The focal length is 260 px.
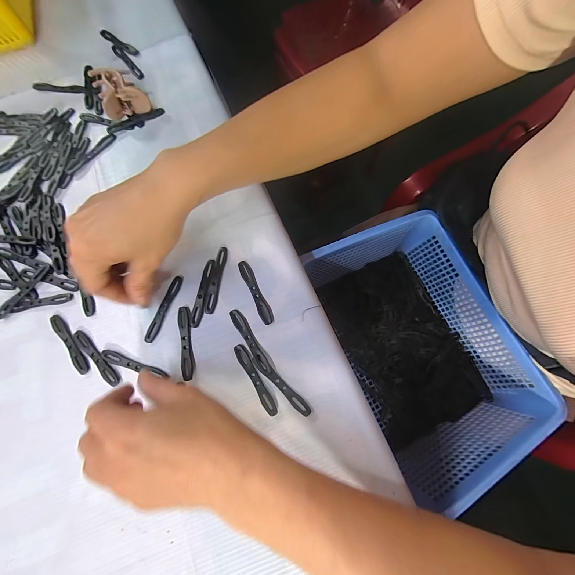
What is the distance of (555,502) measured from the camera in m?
0.536

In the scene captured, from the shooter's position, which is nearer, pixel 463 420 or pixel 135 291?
pixel 135 291

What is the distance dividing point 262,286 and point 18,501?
0.910 feet

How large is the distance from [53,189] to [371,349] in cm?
45.0

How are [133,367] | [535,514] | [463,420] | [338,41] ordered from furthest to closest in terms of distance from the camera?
[338,41]
[535,514]
[463,420]
[133,367]

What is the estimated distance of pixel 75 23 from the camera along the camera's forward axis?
13.50 inches

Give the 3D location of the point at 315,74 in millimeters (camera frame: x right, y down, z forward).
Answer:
(25, -186, 225)

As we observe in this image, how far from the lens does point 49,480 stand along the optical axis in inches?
8.77

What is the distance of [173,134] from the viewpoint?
309 millimetres

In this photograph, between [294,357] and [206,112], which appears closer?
[294,357]

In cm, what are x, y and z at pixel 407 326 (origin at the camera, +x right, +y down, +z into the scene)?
(17.9, 5.8, 38.7)

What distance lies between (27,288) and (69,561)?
0.803 ft

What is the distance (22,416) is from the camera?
0.782ft

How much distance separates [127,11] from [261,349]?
48.8 cm

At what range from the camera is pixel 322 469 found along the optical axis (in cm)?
21.8

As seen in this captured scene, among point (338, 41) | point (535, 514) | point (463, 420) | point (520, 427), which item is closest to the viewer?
point (520, 427)

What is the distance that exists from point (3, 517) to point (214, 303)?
9.79 inches

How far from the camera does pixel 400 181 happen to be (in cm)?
46.4

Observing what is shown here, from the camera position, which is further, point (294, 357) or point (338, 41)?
point (338, 41)

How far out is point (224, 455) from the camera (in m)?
0.152

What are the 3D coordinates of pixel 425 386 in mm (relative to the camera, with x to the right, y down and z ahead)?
(196, 141, 368)

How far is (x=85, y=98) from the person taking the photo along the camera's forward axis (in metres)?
0.319

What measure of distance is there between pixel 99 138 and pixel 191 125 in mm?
106
